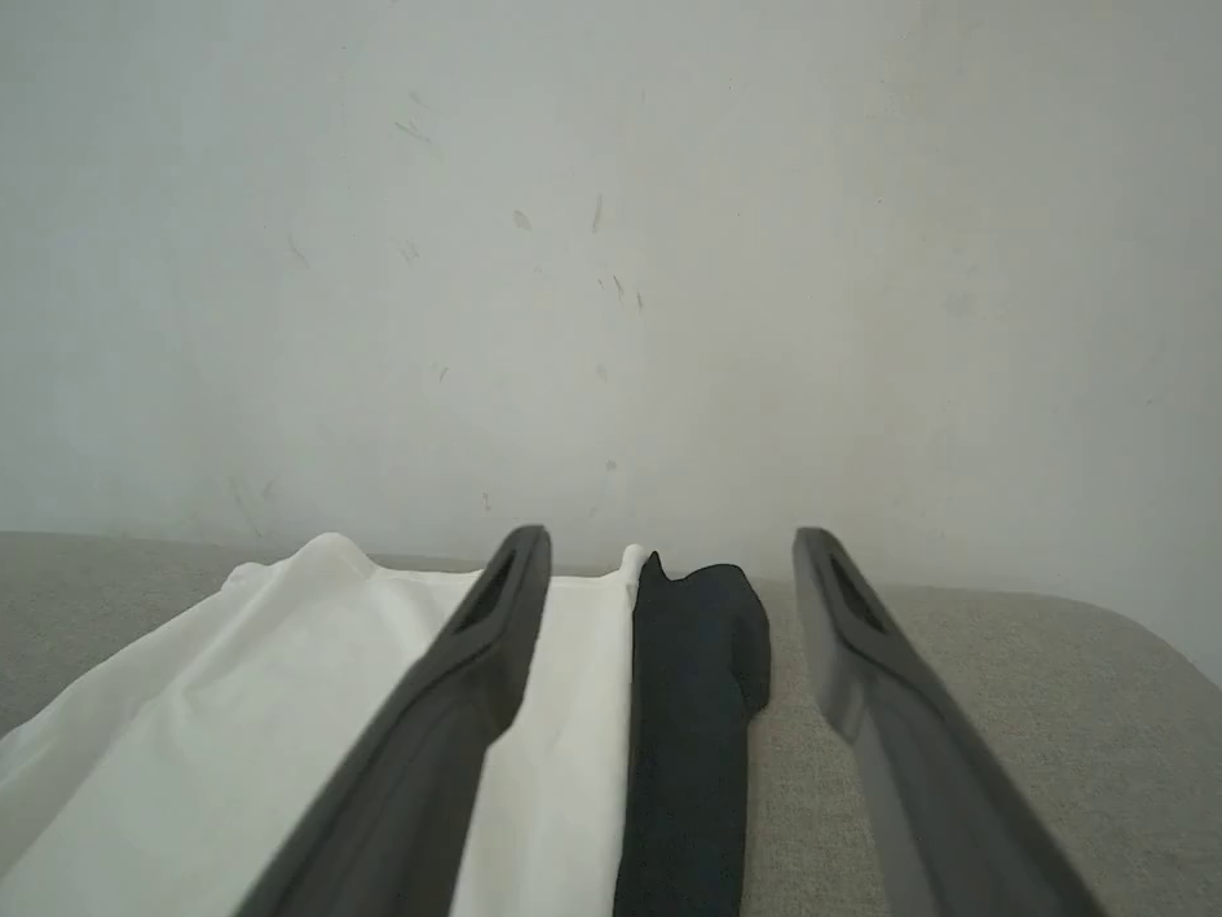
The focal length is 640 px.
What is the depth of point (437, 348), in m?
0.562
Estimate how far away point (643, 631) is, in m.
0.374
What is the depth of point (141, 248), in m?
0.547
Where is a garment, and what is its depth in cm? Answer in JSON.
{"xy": [697, 616], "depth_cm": 39.4}
